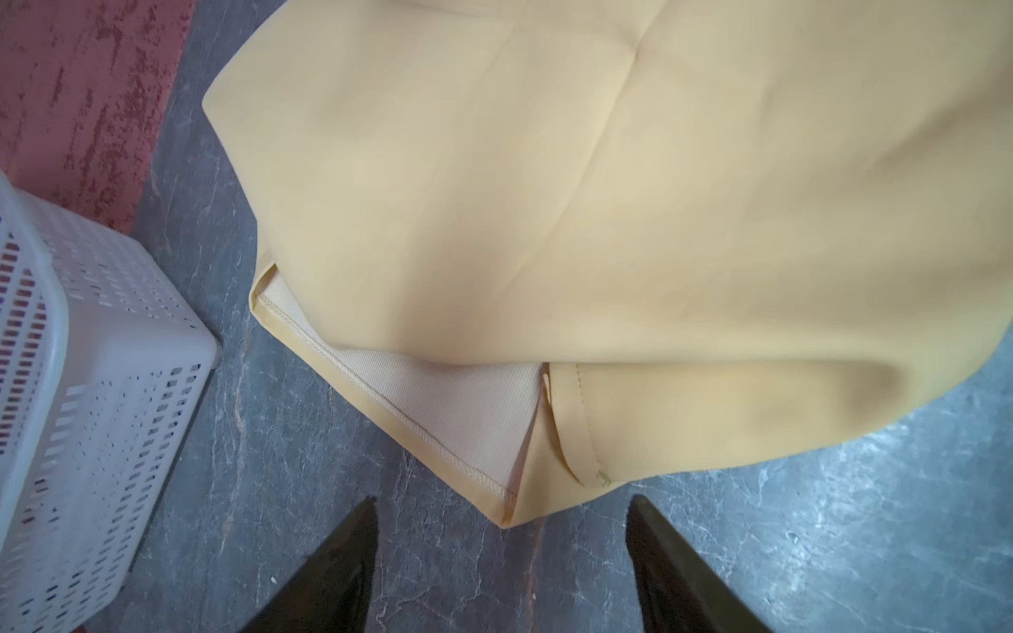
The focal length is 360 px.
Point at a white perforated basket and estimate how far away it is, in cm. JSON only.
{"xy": [107, 346], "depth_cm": 22.4}
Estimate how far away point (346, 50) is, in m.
0.235
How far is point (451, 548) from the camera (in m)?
0.205
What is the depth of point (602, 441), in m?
0.153
